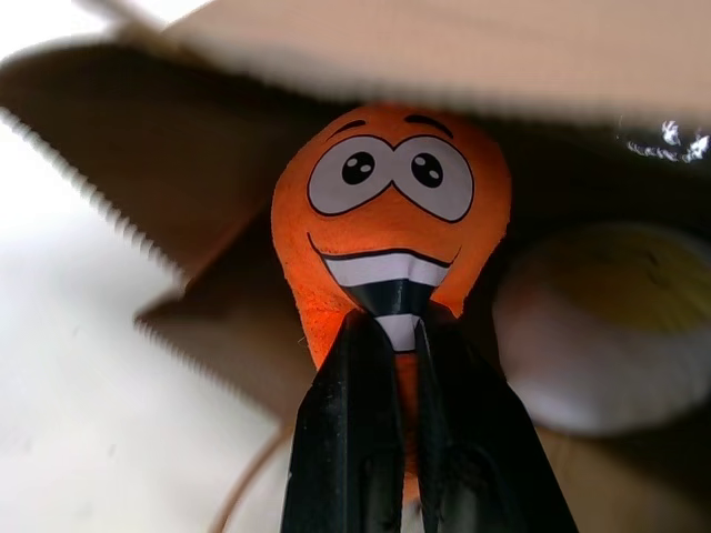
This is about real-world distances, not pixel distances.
What's the as-the-crow-flies distance from the spot at (462, 182) to the spot at (346, 401)? Round it. Reply in plain English. -> That's roughly 5 cm.
What's the as-the-crow-flies distance from the spot at (459, 254) to the spot at (388, 332)? Round it. Reply in plain English. -> That's roughly 2 cm.
What's the as-the-crow-flies distance from the spot at (306, 298) to the spot at (388, 392)? Round it. Reply in plain English. -> That's roughly 4 cm.
What's the camera's distance to the spot at (388, 332)? Round it. Reply in plain English. -> Roughly 8 cm from the viewpoint.
